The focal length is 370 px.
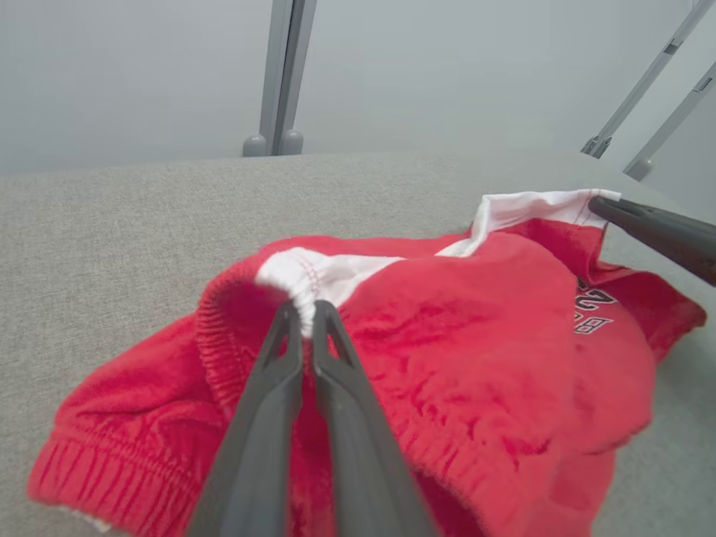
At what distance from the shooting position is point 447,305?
0.464 ft

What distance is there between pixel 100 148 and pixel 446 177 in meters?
0.463

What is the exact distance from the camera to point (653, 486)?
179 millimetres

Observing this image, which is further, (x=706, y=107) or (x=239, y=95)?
(x=706, y=107)

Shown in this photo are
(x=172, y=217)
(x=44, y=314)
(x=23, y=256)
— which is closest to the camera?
(x=44, y=314)

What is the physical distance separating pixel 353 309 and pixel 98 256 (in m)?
0.152

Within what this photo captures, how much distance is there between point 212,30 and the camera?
45.9 centimetres

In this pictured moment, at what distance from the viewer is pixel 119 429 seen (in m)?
0.098

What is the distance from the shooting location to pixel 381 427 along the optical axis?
6.6 centimetres

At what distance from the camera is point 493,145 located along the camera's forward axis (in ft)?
3.077

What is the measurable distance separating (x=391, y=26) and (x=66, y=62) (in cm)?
46.2

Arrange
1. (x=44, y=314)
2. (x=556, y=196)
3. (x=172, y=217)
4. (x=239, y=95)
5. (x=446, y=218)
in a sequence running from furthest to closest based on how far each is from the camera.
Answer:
(x=239, y=95)
(x=446, y=218)
(x=556, y=196)
(x=172, y=217)
(x=44, y=314)

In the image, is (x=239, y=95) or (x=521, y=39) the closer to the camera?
(x=239, y=95)

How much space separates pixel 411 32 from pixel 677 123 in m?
0.806

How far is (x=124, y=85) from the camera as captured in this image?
443 mm

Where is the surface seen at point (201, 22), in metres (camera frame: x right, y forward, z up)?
(-0.195, 0.445, 0.309)

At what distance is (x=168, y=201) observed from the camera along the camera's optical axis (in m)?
0.234

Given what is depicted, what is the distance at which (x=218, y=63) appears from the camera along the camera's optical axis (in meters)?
0.489

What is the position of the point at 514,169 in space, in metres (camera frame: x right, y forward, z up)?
(0.173, 0.430, 0.109)

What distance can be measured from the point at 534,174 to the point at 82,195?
0.432 meters

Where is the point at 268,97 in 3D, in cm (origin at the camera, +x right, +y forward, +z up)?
(-13.8, 56.6, 26.6)

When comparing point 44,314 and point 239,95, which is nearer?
point 44,314

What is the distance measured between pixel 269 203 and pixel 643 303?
10.11 inches
